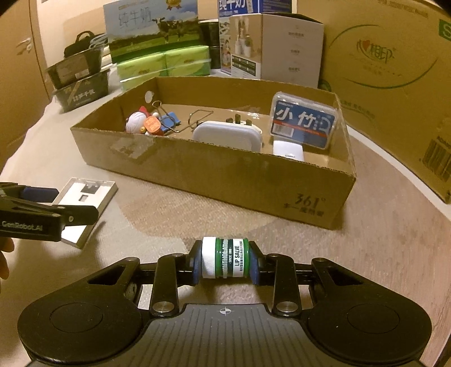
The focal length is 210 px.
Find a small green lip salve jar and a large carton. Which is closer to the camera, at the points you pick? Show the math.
Small green lip salve jar: at (224, 258), depth: about 11.5 cm
Large carton: at (309, 191), depth: about 15.6 cm
Compare the depths: 11.5 < 15.6
Closer: small green lip salve jar
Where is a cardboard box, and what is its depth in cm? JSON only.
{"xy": [285, 41], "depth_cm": 26.2}
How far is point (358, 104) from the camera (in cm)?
28.5
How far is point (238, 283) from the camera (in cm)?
14.9
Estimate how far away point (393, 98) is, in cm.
21.7
